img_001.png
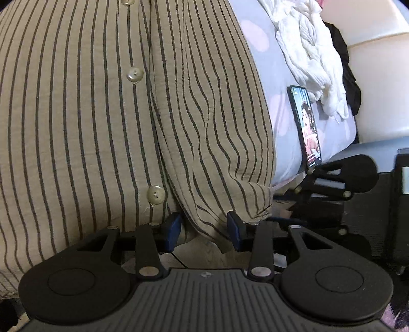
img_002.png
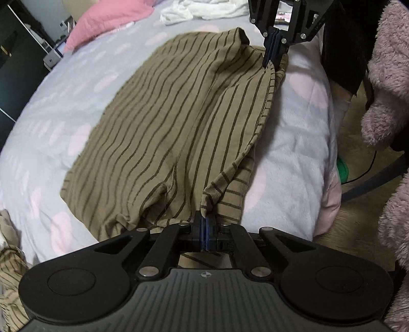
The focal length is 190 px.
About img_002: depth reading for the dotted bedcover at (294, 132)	17 cm.
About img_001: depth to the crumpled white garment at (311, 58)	32 cm.
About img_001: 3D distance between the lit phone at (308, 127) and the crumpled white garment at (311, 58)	18 cm.
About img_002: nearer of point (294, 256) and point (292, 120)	Point (294, 256).
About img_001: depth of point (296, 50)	30 cm.
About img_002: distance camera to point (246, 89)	18 cm.
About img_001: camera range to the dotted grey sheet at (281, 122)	25 cm.
